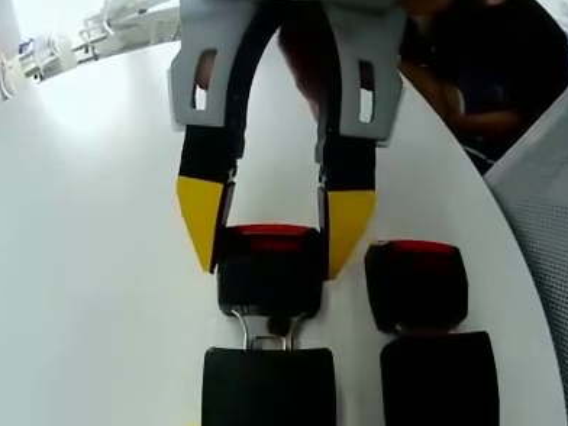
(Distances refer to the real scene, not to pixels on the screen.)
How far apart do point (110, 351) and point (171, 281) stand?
0.050 metres

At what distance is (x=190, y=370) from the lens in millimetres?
120

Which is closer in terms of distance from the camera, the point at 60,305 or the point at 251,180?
the point at 60,305

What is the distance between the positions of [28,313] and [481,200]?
0.337 metres

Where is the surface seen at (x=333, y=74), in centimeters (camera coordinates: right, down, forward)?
(2.1, -6.0, 12.1)

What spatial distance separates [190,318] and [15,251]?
0.524 feet

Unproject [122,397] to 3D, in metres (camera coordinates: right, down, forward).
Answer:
(-0.075, 0.081, 0.107)

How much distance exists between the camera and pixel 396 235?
0.598ft

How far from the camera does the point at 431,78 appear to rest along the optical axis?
687 mm

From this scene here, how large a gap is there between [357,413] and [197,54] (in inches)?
6.50

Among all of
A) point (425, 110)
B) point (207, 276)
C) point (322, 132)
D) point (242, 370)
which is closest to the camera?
point (242, 370)

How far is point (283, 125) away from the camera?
0.866 ft

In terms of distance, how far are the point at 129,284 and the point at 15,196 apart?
18.9 cm

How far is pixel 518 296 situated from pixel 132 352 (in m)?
0.236

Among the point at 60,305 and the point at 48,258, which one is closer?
the point at 60,305

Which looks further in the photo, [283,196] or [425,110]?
[425,110]

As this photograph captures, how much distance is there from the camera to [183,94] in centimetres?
11.5

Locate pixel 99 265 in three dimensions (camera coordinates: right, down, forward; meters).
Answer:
(-0.110, 0.027, 0.157)

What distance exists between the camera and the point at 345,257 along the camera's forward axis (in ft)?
0.450

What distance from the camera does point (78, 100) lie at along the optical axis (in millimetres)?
354

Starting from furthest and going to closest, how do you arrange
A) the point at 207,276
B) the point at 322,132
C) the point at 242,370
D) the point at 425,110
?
the point at 425,110 → the point at 207,276 → the point at 322,132 → the point at 242,370

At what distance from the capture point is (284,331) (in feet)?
0.431

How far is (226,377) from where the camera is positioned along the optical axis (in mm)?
91
